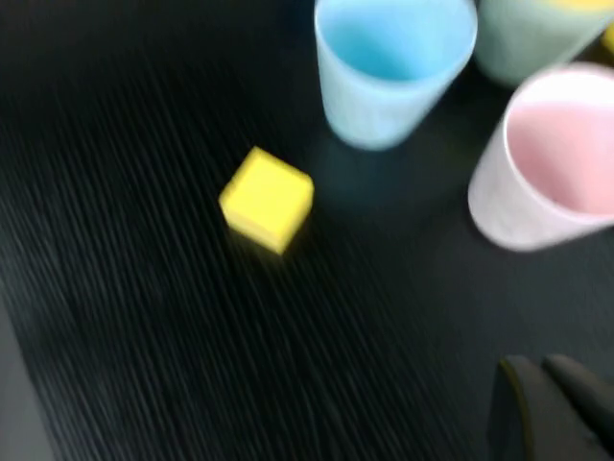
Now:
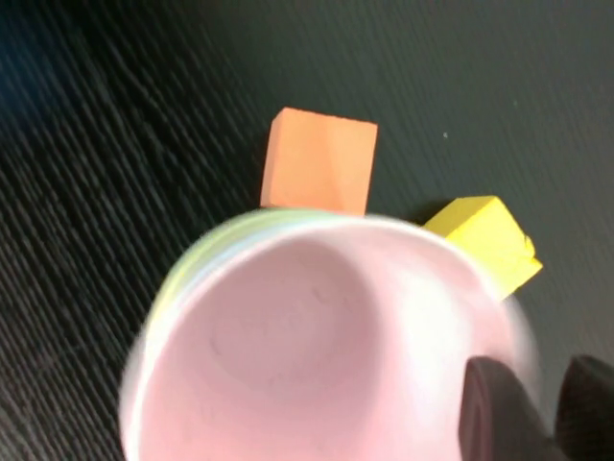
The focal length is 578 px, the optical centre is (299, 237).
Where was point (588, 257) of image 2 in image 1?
out of view
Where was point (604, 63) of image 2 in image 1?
out of view
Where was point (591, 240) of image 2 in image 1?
out of view
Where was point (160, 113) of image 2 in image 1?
out of view
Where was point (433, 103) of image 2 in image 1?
out of view
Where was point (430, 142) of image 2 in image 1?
out of view
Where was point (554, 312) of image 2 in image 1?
out of view
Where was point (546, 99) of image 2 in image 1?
out of view
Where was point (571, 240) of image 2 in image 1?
out of view
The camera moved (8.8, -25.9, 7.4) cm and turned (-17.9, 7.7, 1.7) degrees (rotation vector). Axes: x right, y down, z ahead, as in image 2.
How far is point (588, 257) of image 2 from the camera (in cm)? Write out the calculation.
Match in image 1: out of view, so can't triangulate
Estimated depth ≈ 27.5 cm
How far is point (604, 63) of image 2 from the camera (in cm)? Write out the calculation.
Match in image 1: out of view, so can't triangulate
Estimated depth ≈ 27.4 cm
